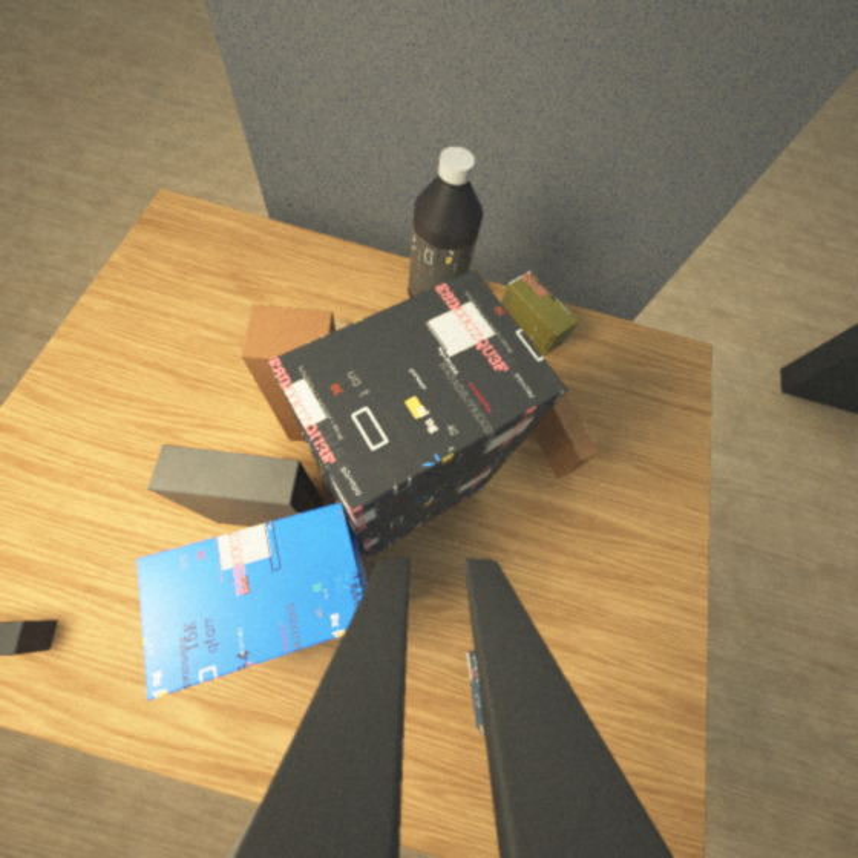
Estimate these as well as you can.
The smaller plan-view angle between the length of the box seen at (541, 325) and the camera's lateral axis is 53°.
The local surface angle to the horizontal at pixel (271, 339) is 0°.
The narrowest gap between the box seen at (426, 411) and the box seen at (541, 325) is 15.5 centimetres.
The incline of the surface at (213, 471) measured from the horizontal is 0°.
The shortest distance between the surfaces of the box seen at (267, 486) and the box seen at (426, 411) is 1.1 centimetres.
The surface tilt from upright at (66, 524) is 90°.
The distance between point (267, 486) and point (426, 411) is 13.9 centimetres.
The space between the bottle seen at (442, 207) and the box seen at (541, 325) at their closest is 4.7 centimetres.
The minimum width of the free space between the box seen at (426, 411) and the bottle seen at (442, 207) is 13.5 centimetres.
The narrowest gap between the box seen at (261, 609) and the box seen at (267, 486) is 1.5 centimetres.
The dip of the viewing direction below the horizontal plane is 68°.
